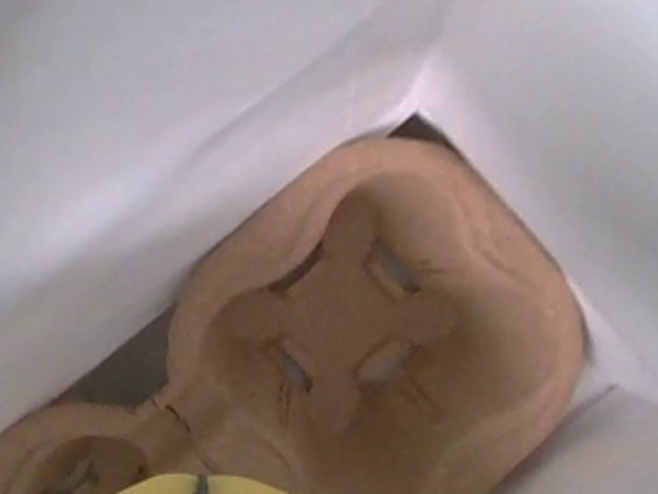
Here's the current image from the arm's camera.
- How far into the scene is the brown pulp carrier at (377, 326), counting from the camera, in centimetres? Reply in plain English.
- Maybe 27.7 centimetres.
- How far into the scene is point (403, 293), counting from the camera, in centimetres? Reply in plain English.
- Maybe 27.4 centimetres.
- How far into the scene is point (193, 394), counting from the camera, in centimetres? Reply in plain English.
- Maybe 23.2 centimetres.
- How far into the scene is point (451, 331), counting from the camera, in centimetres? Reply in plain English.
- Maybe 26.7 centimetres.
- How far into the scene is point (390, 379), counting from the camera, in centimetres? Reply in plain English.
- Maybe 27.7 centimetres.
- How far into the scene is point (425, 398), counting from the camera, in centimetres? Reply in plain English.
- Maybe 26.7 centimetres.
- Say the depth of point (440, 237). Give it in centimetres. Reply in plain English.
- Looks like 24.6 centimetres.
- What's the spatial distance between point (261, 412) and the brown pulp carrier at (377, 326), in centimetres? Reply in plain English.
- It comes to 5.3 centimetres.
